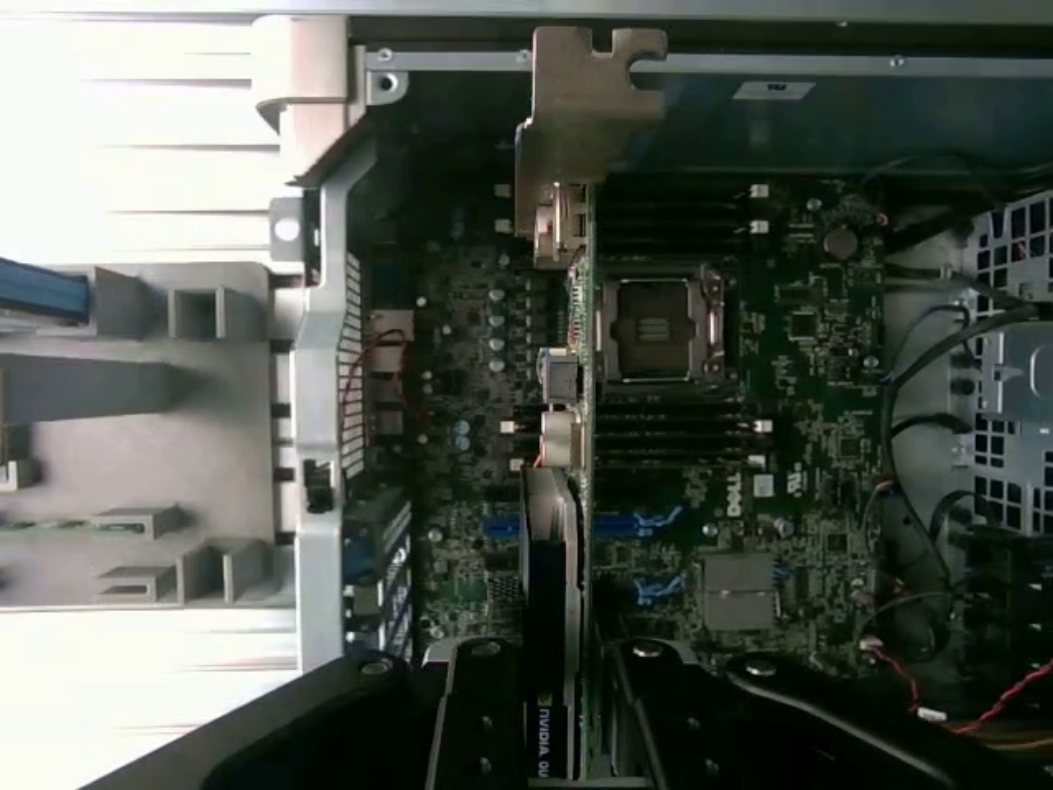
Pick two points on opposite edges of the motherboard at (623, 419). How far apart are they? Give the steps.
Real span ≈ 28.1 cm
Edges: (410, 413), (875, 428)
Apparent span = √((875 − 410)² + (428 − 413)²) = 465 px
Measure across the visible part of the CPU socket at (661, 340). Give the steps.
Real span ≈ 6.2 cm
Edges: (661, 277), (661, 382)
Apparent span = 382 − 277 = 105 px
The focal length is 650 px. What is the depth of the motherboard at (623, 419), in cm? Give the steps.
Depth = focal length × real span ÷ apparent span = 650 × 28.1 ÷ 465 = 39.3 cm
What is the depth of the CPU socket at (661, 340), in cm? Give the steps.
Depth = focal length × real span ÷ apparent span = 650 × 6.2 ÷ 105 = 38.4 cm
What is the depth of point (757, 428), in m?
0.373
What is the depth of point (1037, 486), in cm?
35.5
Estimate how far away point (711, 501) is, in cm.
39.1
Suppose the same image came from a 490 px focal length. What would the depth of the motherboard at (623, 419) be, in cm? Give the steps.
Depth = focal length × real span ÷ apparent span = 490 × 28.1 ÷ 465 = 29.6 cm
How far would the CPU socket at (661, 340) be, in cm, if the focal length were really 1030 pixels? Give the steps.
Depth = focal length × real span ÷ apparent span = 1030 × 6.2 ÷ 105 = 60.8 cm
